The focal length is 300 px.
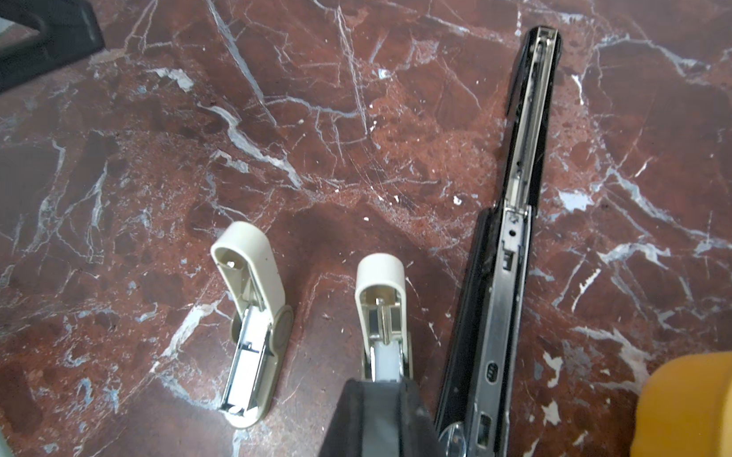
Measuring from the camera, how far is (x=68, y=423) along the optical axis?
0.629ft

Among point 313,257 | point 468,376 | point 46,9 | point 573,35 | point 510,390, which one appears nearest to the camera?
point 46,9

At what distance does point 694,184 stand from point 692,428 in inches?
6.18

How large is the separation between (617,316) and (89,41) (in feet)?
0.907

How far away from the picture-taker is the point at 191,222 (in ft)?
0.745

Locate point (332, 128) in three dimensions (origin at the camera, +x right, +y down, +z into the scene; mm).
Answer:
(-27, -75, 239)

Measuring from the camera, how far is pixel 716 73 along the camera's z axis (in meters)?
0.215

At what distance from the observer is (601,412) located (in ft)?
0.522

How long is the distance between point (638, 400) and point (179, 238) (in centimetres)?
30.2

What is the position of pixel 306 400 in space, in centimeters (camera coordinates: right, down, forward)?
(-3.5, 9.4, 17.9)

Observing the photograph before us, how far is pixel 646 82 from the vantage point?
0.721 feet

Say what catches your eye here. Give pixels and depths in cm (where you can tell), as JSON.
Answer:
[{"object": "cream stapler", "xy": [382, 304]}, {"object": "long black stapler", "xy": [514, 231], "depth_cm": 16.9}]

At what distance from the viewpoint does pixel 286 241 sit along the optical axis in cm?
21.3

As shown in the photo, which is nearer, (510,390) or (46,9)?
(46,9)

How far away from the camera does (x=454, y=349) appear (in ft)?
0.556

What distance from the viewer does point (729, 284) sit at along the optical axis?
0.171 metres

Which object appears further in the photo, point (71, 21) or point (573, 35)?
point (573, 35)

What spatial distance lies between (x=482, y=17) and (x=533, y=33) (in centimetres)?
6.6
